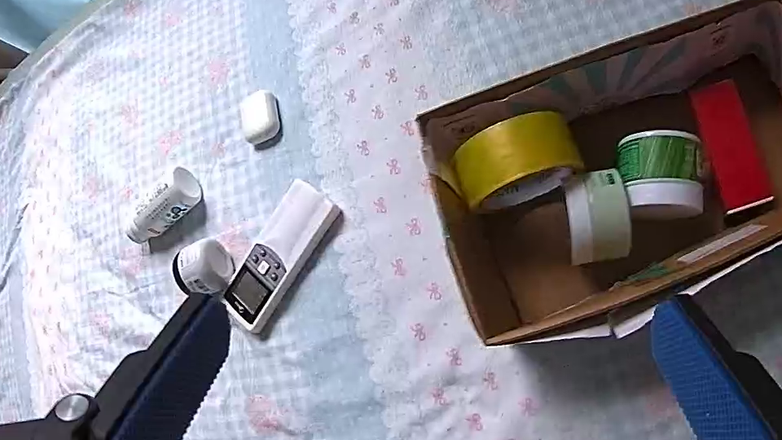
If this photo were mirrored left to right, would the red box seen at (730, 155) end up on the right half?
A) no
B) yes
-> A
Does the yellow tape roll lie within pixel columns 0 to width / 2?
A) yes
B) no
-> B
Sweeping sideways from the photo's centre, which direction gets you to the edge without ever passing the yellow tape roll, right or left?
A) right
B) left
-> B
